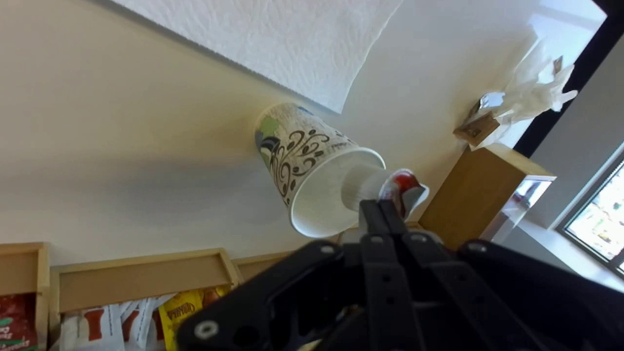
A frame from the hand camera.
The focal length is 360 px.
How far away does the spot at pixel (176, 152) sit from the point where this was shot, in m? 0.320
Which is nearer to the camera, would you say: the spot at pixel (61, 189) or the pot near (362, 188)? pot near (362, 188)
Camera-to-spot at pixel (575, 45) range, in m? 0.536
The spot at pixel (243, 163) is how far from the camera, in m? 0.365
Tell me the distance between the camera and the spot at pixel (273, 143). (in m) 0.308
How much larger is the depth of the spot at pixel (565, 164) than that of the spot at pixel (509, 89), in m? 2.112
